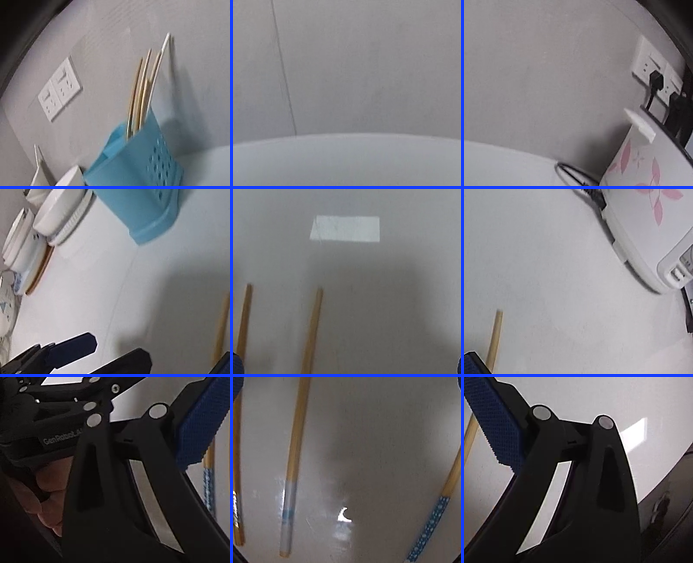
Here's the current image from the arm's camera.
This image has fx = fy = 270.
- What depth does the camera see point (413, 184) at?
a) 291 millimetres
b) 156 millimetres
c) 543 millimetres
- a)
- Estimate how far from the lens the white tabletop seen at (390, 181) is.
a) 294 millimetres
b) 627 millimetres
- a)
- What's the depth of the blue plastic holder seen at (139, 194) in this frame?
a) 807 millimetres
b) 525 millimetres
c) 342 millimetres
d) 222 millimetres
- d)
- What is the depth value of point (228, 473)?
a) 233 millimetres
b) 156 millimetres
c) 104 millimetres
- b)
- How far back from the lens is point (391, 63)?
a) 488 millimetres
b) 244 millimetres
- b)
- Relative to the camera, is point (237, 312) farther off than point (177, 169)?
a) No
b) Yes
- a)
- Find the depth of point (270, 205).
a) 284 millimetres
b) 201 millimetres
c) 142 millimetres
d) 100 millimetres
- a)
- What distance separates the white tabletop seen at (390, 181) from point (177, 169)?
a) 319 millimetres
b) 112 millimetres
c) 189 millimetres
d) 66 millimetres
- a)
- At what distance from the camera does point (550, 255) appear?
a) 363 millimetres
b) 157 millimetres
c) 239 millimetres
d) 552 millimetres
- c)
